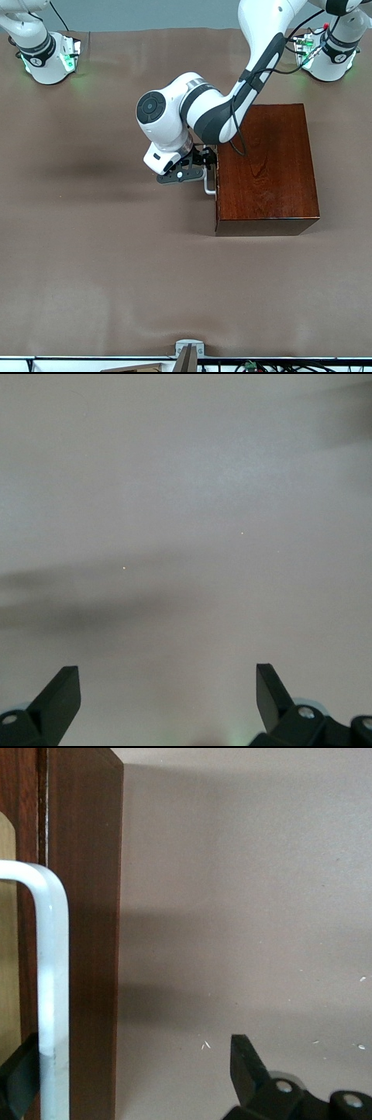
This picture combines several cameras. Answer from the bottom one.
distance from fingertips to the white bar handle at (52, 979)? Give it in centimetres. Tell me briefly.
The distance from the fingertips to the white bar handle at (52, 979) is 6.9 centimeters.

